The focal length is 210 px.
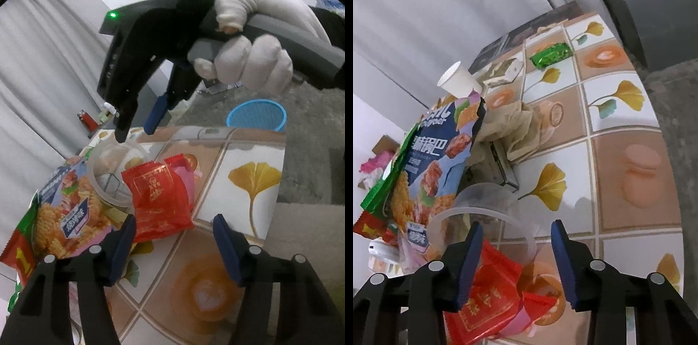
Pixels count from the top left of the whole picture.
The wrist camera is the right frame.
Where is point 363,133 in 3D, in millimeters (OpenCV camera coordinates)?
(-1303, -327, 1250)

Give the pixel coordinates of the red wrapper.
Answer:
(489, 298)

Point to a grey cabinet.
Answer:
(668, 18)

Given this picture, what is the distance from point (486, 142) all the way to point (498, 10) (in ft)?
3.377

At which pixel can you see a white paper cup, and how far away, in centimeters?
[459, 81], 36.9 centimeters

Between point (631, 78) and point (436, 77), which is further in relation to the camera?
point (436, 77)

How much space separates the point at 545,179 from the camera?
0.653ft

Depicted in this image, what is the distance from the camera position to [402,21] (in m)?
0.839

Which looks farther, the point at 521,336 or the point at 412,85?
the point at 412,85

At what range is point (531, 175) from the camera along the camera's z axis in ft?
0.693

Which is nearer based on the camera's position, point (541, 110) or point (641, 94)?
point (641, 94)

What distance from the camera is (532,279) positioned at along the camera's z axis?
0.512 ft

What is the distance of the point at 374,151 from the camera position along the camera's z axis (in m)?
1.337

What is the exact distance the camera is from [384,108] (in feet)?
3.998

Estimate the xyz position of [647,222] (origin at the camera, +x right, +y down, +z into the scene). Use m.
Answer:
(0.093, 0.037, 0.132)

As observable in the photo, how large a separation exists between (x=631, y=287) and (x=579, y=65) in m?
0.284

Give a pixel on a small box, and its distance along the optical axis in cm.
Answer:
[504, 73], 34.4 cm

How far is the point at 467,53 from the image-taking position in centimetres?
108.0

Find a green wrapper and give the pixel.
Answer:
(550, 55)

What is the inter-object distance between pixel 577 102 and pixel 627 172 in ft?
0.363

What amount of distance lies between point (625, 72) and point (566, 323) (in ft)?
0.904

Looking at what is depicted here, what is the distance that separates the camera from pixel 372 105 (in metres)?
1.145
